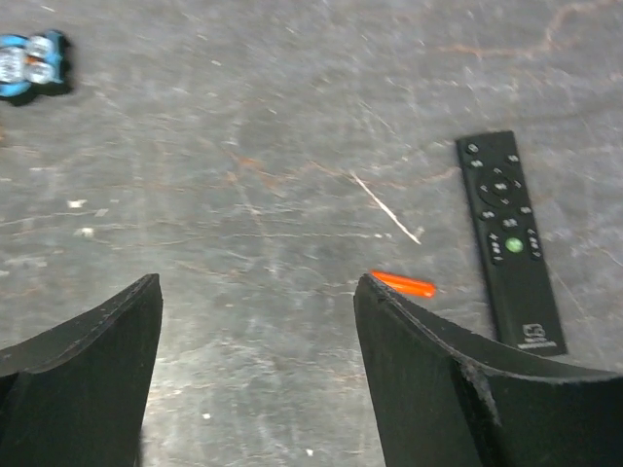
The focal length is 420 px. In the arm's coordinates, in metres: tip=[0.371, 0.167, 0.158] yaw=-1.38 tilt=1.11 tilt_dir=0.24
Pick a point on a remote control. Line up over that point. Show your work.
Remote control: pixel (518, 284)
Where the gripper would land: (280, 304)
Gap right in the image ≈ 0.154 m
Gap up in the image ≈ 0.011 m
Image right, in the arm's axes = (cos(yaw), sin(yaw)) = (cos(-1.38), sin(-1.38)) = (0.190, -0.982)
Image up, in the arm's axes = (-sin(yaw), cos(yaw)) = (0.982, 0.190)
Move = gap right × image right + gap up × image up = 0.154 × (0.190, -0.982) + 0.011 × (0.982, 0.190) = (0.040, -0.149) m
Target = tip + move = (0.371, 0.167) + (0.040, -0.149) = (0.411, 0.018) m
Length of the move = √(0.040² + (-0.149)²) = 0.154 m
Lined up already (within 0.02 m)? 0.154 ≥ 0.02, so no
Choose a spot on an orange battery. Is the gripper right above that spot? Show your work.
Orange battery: pixel (421, 286)
Where the gripper would land: (280, 304)
Gap right in the image ≈ 0.094 m
Gap up in the image ≈ 0.010 m
Image right, in the arm's axes = (cos(yaw), sin(yaw)) = (cos(-1.38), sin(-1.38)) = (0.190, -0.982)
Image up, in the arm's axes = (-sin(yaw), cos(yaw)) = (0.982, 0.190)
Move = gap right × image right + gap up × image up = 0.094 × (0.190, -0.982) + 0.010 × (0.982, 0.190) = (0.028, -0.090) m
Target = tip + move = (0.371, 0.167) + (0.028, -0.090) = (0.399, 0.077) m
Length of the move = √(0.028² + (-0.090)²) = 0.094 m
Lined up (within 0.02 m)? 0.094 ≥ 0.02, so no
